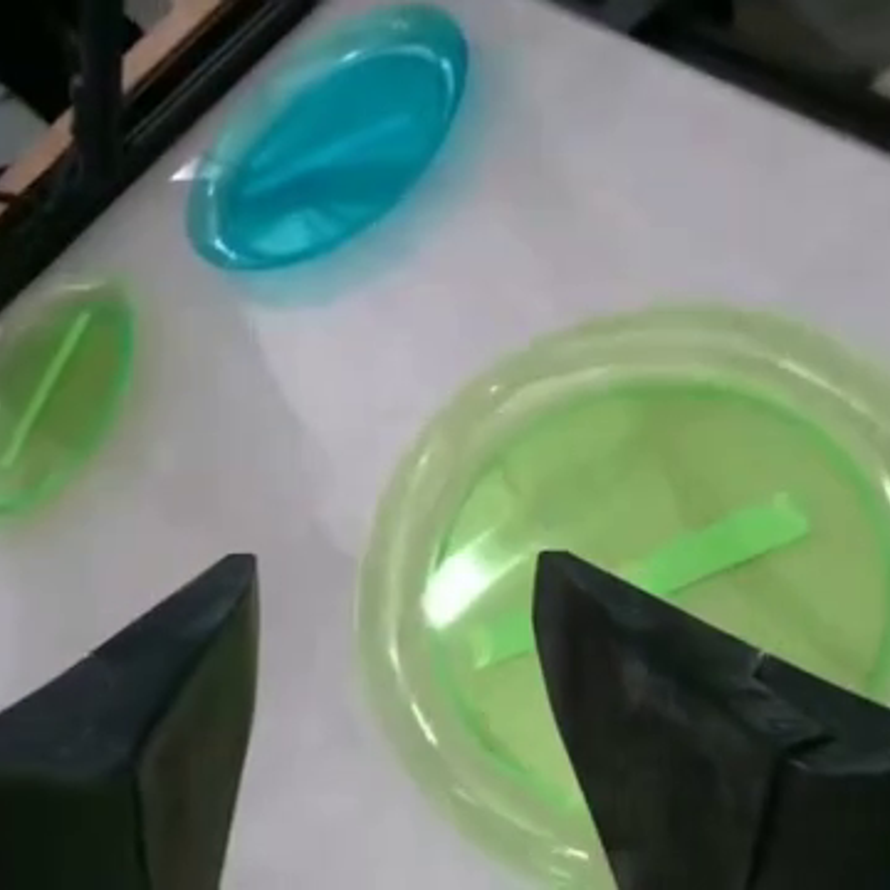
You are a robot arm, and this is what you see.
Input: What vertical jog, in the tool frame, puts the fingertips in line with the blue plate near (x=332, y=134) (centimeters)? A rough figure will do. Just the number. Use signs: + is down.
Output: -7
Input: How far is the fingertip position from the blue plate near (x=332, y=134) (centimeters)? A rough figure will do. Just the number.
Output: 32
